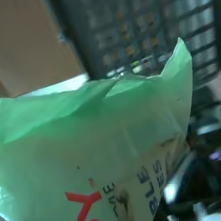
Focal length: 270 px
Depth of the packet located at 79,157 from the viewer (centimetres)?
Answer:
~7.0 centimetres.
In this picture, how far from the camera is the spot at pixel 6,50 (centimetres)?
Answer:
~87.1 centimetres.
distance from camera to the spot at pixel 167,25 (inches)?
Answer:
~16.8 inches.
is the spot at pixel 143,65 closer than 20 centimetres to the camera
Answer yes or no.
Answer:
No.
